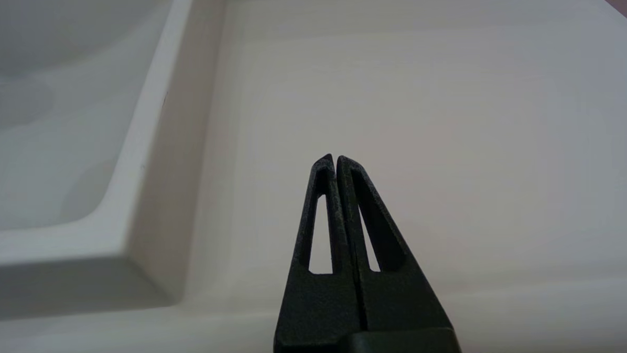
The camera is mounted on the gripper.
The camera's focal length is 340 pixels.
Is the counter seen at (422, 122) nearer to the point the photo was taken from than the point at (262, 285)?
no
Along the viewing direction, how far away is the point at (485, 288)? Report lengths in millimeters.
roughly 190 millimeters
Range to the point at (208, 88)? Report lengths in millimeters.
roughly 288 millimeters
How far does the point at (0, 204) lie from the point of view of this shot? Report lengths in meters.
roughly 0.273 meters
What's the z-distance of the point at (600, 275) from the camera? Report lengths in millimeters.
roughly 189 millimeters
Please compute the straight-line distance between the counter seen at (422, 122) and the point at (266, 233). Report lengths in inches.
roughly 5.8 inches
